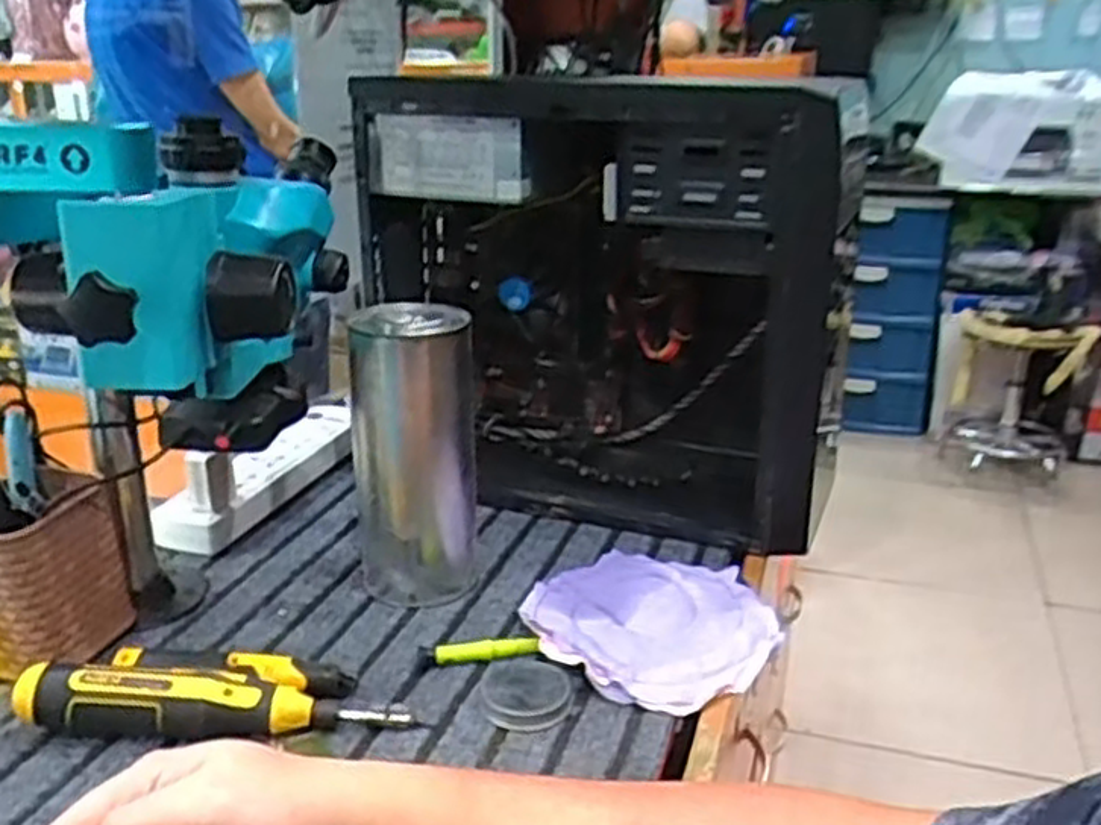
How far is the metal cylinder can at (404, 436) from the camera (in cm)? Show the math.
Edge pixels: (410, 301), (421, 607)
Physical size ≈ 21.1 cm
Apparent size = √((421 - 410)² + (607 - 301)²) = 306 px
Focal length ≈ 1010 px
Depth = focal length · physical size / apparent size = 1010 · 21.1 / 306 = 69.6 cm
